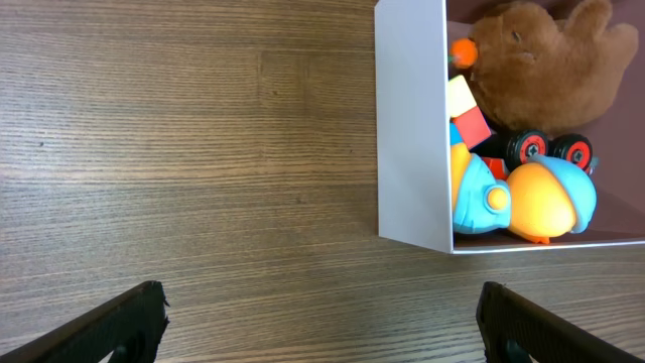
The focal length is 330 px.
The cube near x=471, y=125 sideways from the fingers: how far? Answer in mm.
My estimate is 104 mm right.
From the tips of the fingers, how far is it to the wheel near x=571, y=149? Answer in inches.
Around 9.2 in to the wheel near x=571, y=149.
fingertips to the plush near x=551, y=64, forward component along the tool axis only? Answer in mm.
Something like 169 mm.
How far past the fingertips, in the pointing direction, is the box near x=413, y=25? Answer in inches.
Approx. 6.3 in.
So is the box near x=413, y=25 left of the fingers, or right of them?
Right, no doubt.
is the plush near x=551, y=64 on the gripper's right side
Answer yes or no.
Yes.
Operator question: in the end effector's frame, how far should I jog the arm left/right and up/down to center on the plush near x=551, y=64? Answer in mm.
Move 160 mm right and 47 mm up.
